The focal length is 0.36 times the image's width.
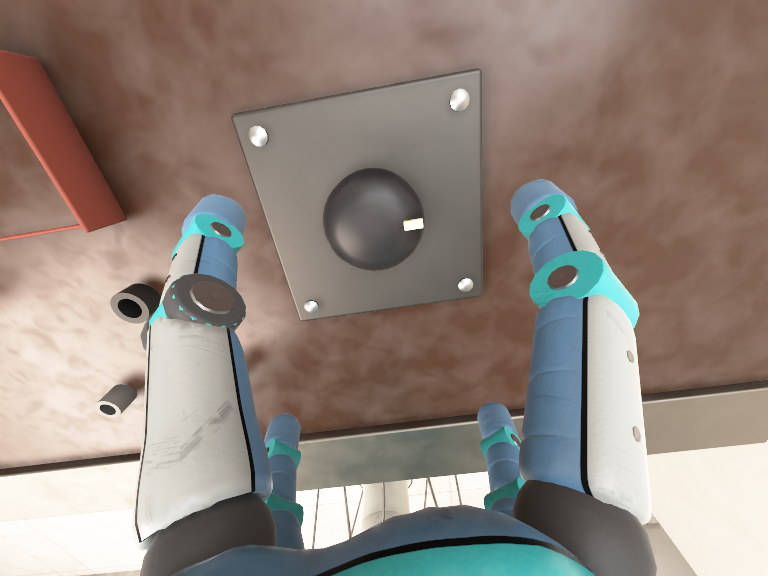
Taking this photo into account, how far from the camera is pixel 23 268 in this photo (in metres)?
0.314

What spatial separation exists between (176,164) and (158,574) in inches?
12.65

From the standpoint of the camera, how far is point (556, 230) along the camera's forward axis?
0.072m

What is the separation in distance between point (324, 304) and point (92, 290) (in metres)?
0.256

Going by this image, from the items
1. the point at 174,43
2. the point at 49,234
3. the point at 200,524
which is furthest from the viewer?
the point at 49,234

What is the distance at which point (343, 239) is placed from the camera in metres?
0.254

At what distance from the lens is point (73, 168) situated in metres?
0.247

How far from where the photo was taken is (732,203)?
0.955 ft

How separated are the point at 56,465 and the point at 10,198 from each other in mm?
426

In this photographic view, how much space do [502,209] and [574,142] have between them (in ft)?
0.263

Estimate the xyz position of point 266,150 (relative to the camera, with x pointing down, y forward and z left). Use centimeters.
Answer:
(-12.0, 25.8, 10.2)

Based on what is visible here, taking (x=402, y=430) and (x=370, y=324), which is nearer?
(x=370, y=324)

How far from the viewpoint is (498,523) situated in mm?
29

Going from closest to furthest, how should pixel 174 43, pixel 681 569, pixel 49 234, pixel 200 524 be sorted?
pixel 200 524 < pixel 174 43 < pixel 49 234 < pixel 681 569

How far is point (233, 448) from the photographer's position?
0.043 metres

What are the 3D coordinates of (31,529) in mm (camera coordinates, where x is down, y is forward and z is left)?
(1753, 2146, 2559)

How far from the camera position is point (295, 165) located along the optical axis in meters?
0.264

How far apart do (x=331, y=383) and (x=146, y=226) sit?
270 mm

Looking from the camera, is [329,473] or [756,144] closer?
[756,144]

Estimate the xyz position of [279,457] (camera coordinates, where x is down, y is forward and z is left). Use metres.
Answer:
(0.069, 0.121, 0.043)

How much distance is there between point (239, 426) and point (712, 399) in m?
0.593

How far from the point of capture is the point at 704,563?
4.678 feet

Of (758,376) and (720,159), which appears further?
(758,376)
